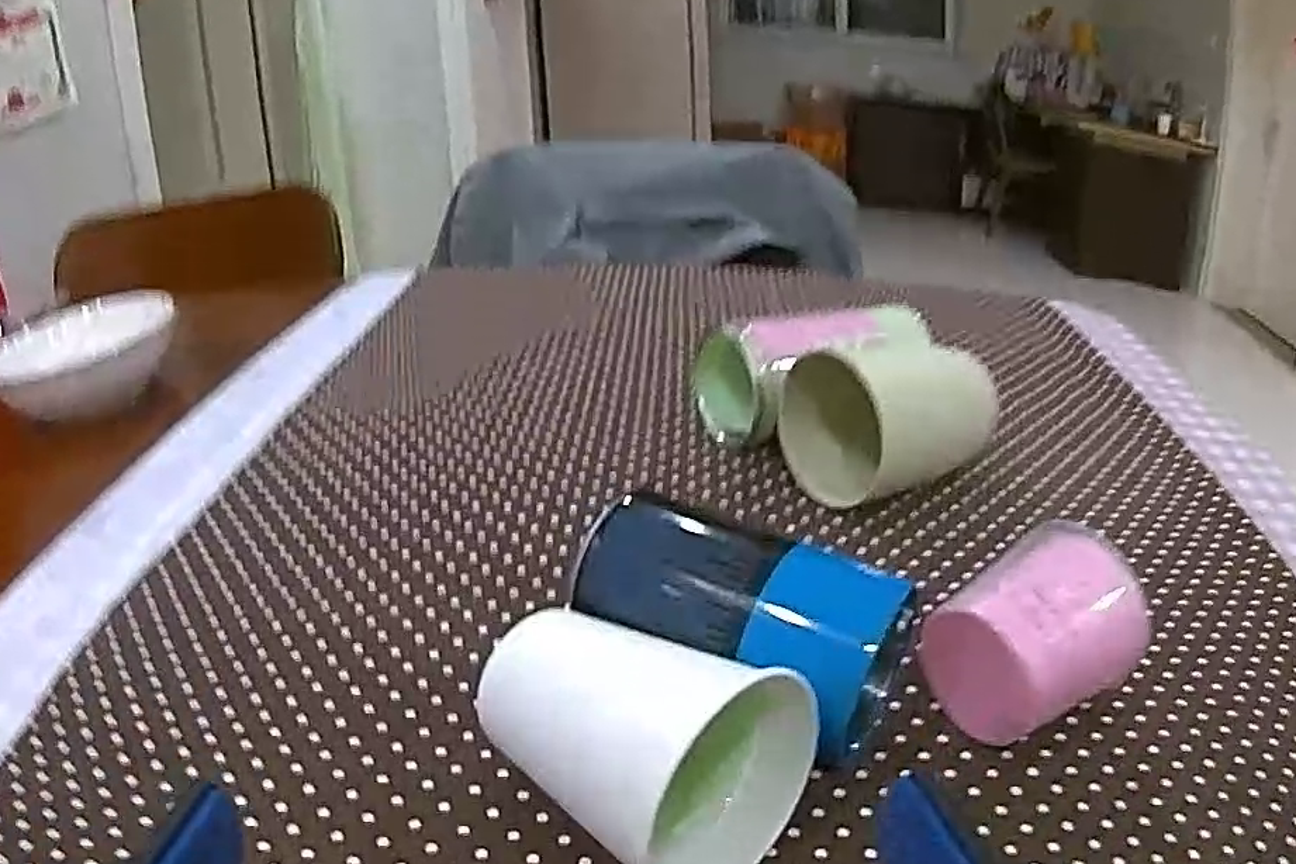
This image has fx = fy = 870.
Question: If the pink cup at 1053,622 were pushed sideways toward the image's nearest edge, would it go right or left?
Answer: right

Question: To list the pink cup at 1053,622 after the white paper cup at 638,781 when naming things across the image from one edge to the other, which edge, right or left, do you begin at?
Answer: left

